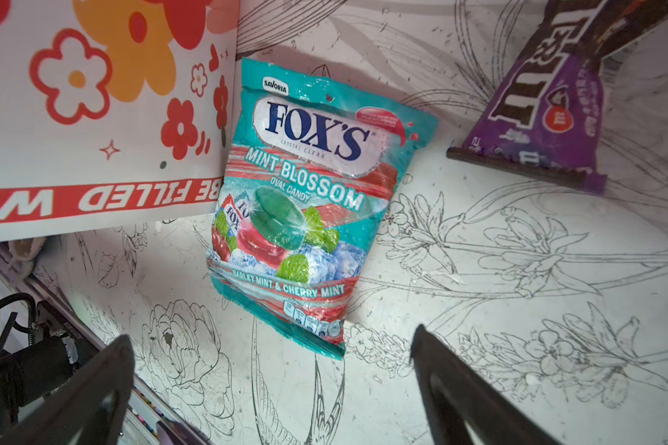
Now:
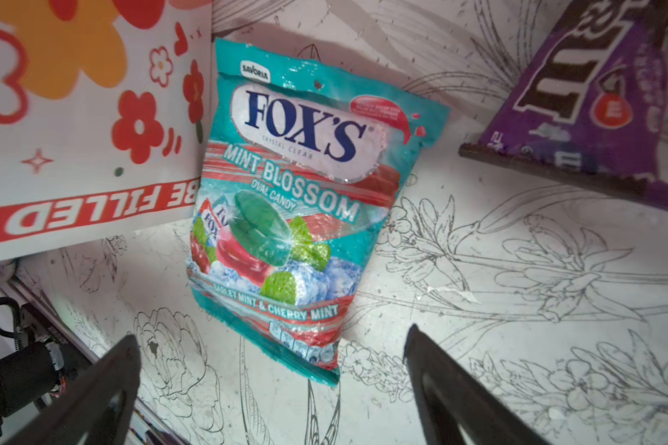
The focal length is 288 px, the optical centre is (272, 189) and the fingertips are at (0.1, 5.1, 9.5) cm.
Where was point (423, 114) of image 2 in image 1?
[417, 123]
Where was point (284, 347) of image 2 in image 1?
[296, 325]
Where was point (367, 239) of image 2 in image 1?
[370, 227]
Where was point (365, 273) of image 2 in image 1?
[368, 260]
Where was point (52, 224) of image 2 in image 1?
[109, 205]
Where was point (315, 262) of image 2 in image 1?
[326, 245]
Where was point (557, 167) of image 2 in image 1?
[521, 164]
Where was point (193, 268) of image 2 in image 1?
[213, 258]
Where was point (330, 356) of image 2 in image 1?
[337, 331]
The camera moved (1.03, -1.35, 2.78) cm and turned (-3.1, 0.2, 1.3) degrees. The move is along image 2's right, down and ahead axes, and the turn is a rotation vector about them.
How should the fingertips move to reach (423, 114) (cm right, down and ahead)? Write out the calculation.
In image 1: (417, 123)
Lens distortion: small
With the camera's turn undone = (417, 123) rotated by (3.1, -0.2, -1.3) degrees = (416, 103)
Parallax in y = 103 - 114 = -11 px
Pixels from centre = 103 - 189 = -86 px
Depth = (focal length · move down - pixels from centre · move ahead) / parallax = (288 · (-1.35) - (-86) · 2.78) / (-11) = (-388.8 - (-239.08)) / (-11) = -149.72 / (-11) = 13.6 cm
Right of the camera ≈ 7.2 cm
Down from the camera ≈ -3.3 cm
From the fingertips = (right, down, depth) - fingertips = (7.2, -3.3, 13.6) - (0.1, 5.1, 9.5) = (7.1, -8.4, 4.1) cm
Is that point where the fingertips would close? no
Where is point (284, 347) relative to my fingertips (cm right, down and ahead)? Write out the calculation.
In image 1: (296, 325)
Lens distortion: small
With the camera's turn undone = (296, 325) rotated by (3.1, -0.2, -1.3) degrees = (297, 306)
Parallax in y = 306 - 347 = -41 px
Pixels from centre = 306 - 189 = 117 px
Depth = (focal length · move down - pixels from centre · move ahead) / parallax = (288 · (-1.35) - 117 · 2.78) / (-41) = (-388.8 - 325.26) / (-41) = -714.06 / (-41) = 17.4 cm
Right of the camera ≈ 0.7 cm
Down from the camera ≈ 8.9 cm
From the fingertips = (right, down, depth) - fingertips = (0.7, 8.9, 17.4) - (0.1, 5.1, 9.5) = (0.6, 3.8, 7.9) cm
Is that point where the fingertips would close? no
